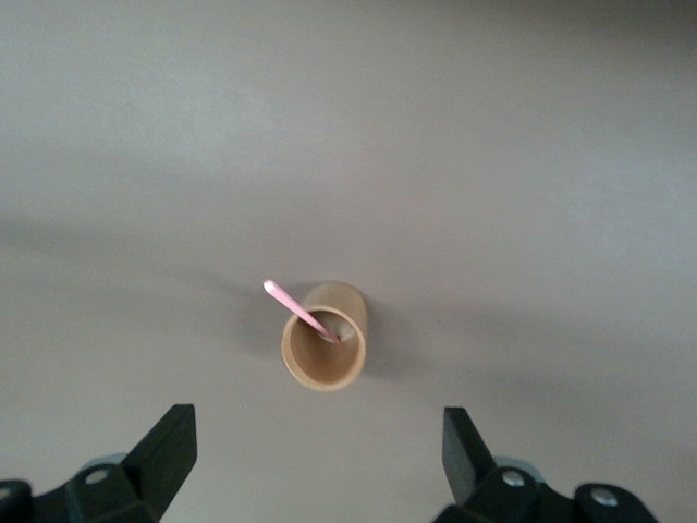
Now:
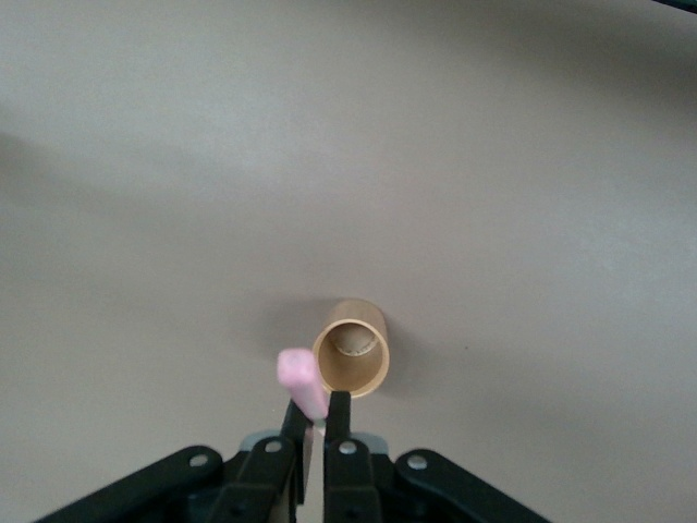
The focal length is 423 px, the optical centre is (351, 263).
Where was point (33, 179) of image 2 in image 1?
out of view
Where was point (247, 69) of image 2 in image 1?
[167, 44]
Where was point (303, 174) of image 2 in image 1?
[248, 153]
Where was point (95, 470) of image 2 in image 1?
hidden
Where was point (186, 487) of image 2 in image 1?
on the gripper
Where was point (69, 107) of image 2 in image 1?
out of view
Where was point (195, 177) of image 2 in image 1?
[133, 173]
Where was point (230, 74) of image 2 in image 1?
[150, 53]
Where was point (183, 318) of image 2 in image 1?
[149, 326]
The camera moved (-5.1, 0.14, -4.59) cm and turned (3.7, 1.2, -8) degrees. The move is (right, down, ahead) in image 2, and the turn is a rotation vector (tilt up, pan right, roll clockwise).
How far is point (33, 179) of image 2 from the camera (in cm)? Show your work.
Same point in image 1: out of view, so can't triangulate
Depth by eye ≈ 55.5 cm
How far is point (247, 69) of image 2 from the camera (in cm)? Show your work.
Same point in image 1: (167, 44)
Lens distortion: small
With the camera's turn undone = (167, 44) rotated by (-3.7, -1.2, 8) degrees = (192, 53)
Disparity in x = 192 - 247 = -55 px
Pixels from centre = 192 - 351 = -159 px
Depth = (focal length × move right - pixels from centre × move ahead) / disparity = (423 × (-5.1) - (-159) × (-4.59)) / (-55) = (-2157.3 - 729.81) / (-55) = -2887.11 / (-55) = 52.5 cm
